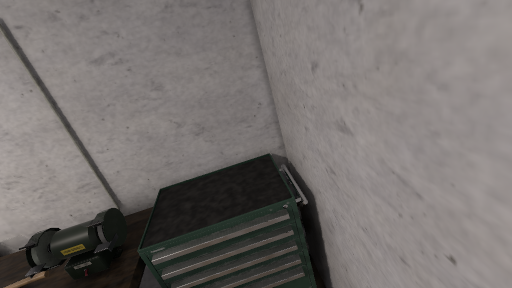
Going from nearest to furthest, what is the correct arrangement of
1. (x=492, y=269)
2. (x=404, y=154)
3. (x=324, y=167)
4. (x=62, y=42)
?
(x=492, y=269) → (x=404, y=154) → (x=324, y=167) → (x=62, y=42)

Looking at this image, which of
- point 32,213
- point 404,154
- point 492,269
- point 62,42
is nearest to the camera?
point 492,269

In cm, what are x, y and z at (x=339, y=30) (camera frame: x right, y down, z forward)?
(16.0, -21.7, 44.6)

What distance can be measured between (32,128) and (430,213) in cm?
156.8

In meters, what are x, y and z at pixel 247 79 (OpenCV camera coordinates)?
(-0.045, -0.339, 1.223)

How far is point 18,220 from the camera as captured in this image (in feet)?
4.228

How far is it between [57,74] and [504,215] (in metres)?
1.482

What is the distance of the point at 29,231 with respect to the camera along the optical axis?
1.324m

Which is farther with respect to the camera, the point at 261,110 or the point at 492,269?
the point at 261,110

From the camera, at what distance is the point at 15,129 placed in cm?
111.7

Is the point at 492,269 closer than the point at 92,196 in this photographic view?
Yes

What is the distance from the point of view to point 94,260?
98.4 centimetres

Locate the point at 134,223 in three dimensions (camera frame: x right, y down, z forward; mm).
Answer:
(-665, 435, 1273)

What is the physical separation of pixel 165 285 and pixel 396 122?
3.704ft

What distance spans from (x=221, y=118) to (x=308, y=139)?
1.869 ft

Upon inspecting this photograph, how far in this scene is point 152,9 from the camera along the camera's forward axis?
1.035m

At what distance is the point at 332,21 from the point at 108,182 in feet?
4.478

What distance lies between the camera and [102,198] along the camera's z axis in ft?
4.357

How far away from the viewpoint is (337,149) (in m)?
0.637

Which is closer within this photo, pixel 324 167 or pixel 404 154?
pixel 404 154

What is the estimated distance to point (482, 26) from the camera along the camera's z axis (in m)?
0.215

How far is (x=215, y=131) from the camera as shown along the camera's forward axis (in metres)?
1.298

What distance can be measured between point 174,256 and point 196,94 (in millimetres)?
759
